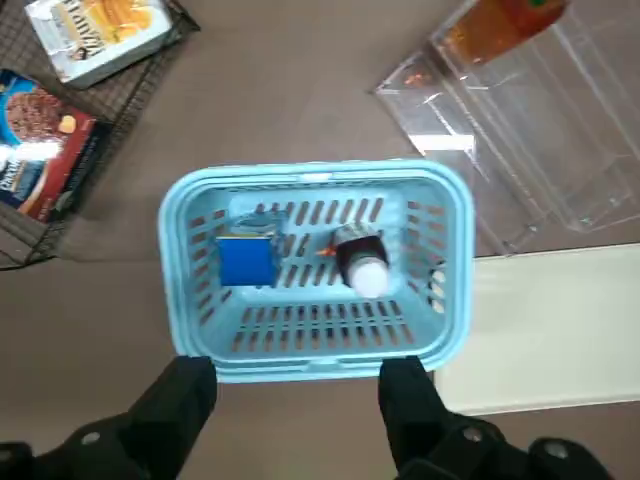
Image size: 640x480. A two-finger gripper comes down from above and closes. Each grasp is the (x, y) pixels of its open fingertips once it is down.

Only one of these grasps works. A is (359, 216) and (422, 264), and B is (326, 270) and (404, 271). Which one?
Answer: B

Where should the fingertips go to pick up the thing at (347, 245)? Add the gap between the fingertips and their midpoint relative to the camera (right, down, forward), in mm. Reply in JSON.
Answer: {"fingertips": [[332, 287], [398, 253]], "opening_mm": 78, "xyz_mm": [44, 27, 406]}

